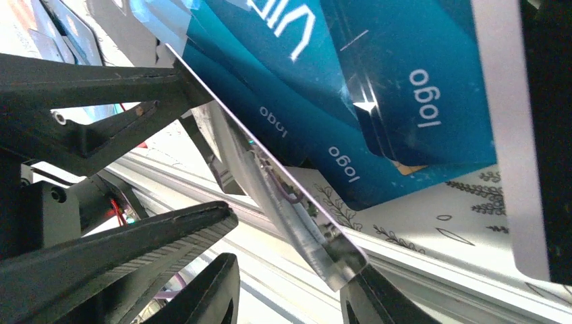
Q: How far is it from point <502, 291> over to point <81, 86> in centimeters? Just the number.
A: 14
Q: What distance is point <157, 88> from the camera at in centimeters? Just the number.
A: 11
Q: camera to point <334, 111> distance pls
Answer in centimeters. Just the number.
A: 7
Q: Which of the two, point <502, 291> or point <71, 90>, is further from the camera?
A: point <71, 90>
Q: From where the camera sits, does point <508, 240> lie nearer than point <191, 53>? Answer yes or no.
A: yes
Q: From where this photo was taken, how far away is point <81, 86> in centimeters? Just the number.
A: 9
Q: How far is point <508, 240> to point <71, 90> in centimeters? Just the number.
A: 13
